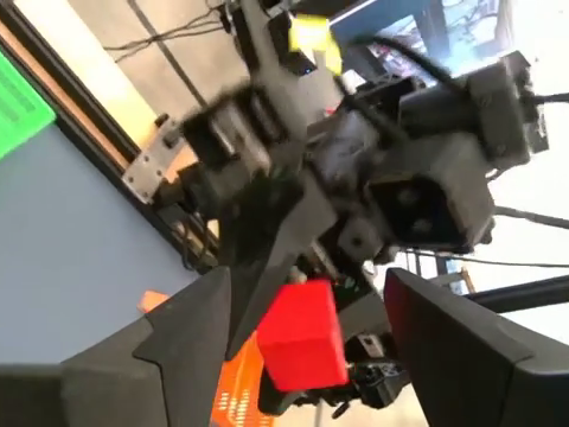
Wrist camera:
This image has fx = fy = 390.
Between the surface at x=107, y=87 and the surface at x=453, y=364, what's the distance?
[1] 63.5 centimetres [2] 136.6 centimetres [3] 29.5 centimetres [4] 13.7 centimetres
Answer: 1
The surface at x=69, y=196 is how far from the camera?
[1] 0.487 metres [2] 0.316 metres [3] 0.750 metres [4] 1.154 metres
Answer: 1
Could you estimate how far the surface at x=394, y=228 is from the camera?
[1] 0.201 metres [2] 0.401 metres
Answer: 1
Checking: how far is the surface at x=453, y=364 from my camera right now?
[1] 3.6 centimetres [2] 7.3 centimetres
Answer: 2
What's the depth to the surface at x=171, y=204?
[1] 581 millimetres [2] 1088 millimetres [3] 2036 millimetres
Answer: 1
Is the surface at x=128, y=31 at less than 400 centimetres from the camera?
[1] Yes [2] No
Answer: 1
